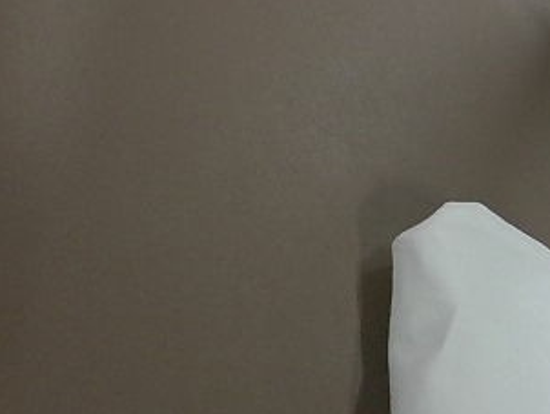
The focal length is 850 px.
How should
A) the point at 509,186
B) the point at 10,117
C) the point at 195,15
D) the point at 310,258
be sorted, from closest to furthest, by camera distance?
the point at 10,117
the point at 310,258
the point at 195,15
the point at 509,186

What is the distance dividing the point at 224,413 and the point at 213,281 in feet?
0.158

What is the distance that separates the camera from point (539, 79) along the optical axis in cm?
44.0

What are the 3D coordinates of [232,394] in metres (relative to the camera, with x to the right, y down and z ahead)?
(-0.015, 0.067, 0.308)

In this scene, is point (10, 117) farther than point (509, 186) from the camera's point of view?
No

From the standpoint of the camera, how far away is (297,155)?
1.180ft

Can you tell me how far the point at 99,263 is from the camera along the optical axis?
1.011 feet

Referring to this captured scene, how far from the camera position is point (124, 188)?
1.060 ft

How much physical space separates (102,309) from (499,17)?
0.270 m

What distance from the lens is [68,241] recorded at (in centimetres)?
30.7

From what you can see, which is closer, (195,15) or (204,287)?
(204,287)

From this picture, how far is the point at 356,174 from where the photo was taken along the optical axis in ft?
1.207

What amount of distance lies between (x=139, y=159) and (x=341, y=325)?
4.01 inches

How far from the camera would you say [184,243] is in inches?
12.75

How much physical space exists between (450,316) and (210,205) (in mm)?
112

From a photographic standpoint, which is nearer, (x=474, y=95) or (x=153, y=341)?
(x=153, y=341)

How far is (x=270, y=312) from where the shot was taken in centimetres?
32.6

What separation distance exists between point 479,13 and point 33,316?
27.8 cm

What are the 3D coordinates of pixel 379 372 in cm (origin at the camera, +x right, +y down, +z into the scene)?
(4.1, 6.5, 33.4)

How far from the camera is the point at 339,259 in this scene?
13.68 inches

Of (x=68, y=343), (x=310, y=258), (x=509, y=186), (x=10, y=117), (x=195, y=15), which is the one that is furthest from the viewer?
(x=509, y=186)

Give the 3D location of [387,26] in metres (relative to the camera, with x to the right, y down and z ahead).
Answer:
(0.055, -0.089, 0.411)

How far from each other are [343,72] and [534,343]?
149 mm
